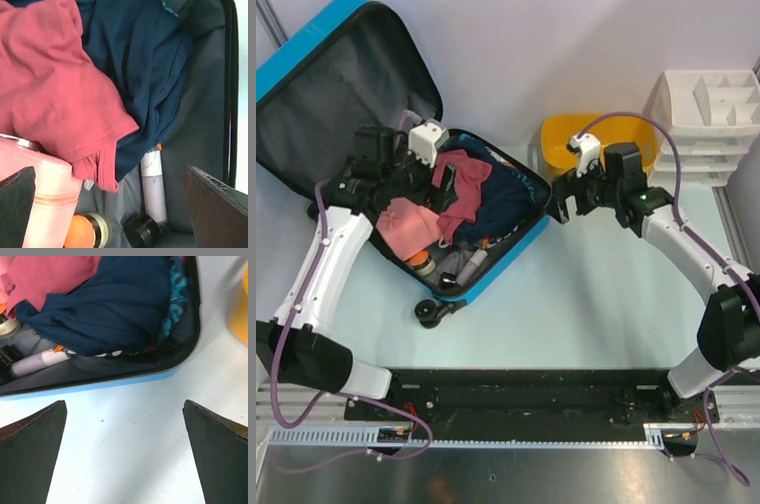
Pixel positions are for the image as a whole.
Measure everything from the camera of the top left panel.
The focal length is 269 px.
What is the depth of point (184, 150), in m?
0.37
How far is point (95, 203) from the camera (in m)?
0.41
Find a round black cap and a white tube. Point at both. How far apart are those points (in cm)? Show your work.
Round black cap: pixel (142, 230), depth ≈ 36.4 cm
White tube: pixel (152, 181), depth ≈ 38.8 cm
Gap in the image plane ≈ 6.6 cm
Depth gap = 38.8 - 36.4 = 2.4 cm
Straight-line distance = √(gap in the image plane² + depth gap²) = √(6.6² + 2.4²) = 7.0 cm
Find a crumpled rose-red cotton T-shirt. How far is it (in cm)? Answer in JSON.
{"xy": [40, 78], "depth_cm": 29.7}
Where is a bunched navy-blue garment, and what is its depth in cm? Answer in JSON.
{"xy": [143, 64], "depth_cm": 30.1}
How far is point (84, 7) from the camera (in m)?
0.34
